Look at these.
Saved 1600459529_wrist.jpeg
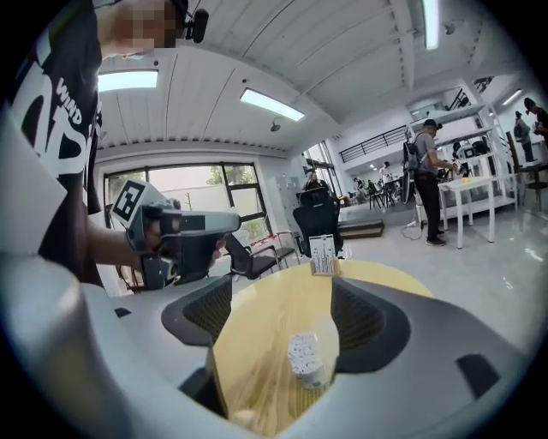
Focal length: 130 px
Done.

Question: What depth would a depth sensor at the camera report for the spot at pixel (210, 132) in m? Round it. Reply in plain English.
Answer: About 2.2m from the camera.

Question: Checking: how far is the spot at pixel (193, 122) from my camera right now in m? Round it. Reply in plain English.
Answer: Looks like 1.7m.

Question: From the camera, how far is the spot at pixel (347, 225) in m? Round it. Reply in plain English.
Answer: Around 3.0m.

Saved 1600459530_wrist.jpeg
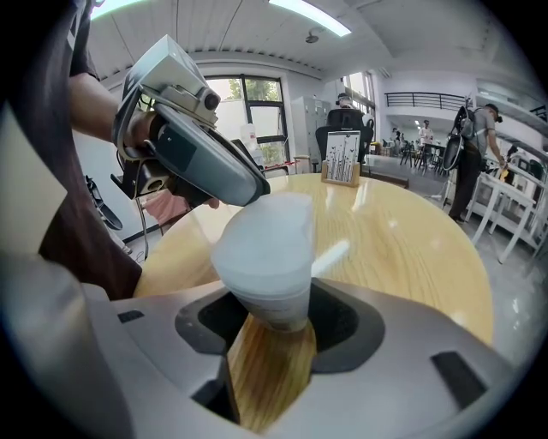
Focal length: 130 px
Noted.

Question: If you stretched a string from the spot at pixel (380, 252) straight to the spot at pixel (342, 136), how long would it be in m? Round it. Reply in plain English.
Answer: 0.3m or so.

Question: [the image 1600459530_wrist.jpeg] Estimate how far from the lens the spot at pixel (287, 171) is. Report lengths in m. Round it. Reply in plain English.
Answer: It's about 1.4m away.

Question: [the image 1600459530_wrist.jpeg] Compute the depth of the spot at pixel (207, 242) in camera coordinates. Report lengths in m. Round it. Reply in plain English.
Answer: Somewhere near 0.2m.

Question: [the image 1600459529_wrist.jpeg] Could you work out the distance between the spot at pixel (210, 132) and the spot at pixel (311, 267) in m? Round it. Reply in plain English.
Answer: My estimate is 3.0m.

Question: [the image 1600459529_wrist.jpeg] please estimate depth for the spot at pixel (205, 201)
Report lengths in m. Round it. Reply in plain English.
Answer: It's roughly 2.7m from the lens.

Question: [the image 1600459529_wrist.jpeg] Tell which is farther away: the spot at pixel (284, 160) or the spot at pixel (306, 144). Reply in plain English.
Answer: Looks like the spot at pixel (284, 160).

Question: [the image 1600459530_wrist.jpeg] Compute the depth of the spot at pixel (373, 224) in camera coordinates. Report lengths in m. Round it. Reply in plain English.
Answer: It's about 0.2m away.

